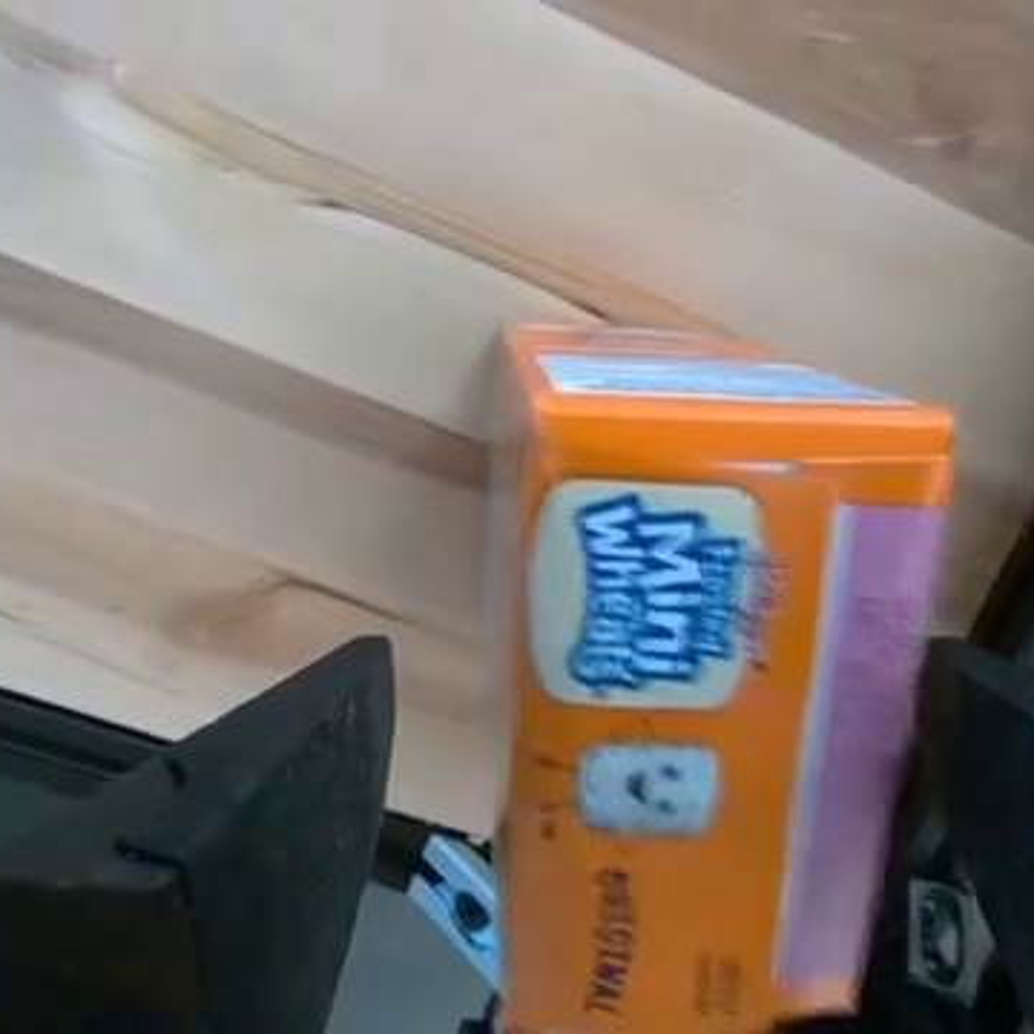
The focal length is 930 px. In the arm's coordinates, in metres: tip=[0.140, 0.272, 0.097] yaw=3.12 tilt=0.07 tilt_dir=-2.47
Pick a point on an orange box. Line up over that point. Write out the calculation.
Orange box: at (719, 483)
Where the gripper would land: (666, 678)
Gap right in the picture: about 0.001 m
Gap up in the picture: about 0.028 m
Picture right, in the arm's axes = (cos(yaw), sin(yaw)) = (cos(3.12), sin(3.12)) = (-1.000, 0.022)
Picture up, in the arm's axes = (-sin(yaw), cos(yaw)) = (-0.022, -1.000)
Move = gap right * picture right + gap up * picture up = 0.001 * (-1.000, 0.022) + 0.028 * (-0.022, -1.000) = (-0.002, -0.028) m
Target = tip + move = (0.140, 0.272) + (-0.002, -0.028) = (0.138, 0.244) m
Length of the move = sqrt((-0.002)^2 + (-0.028)^2) = 0.028 m
Lined up before moving (within 0.02 m)? 0.028 >= 0.02, so no
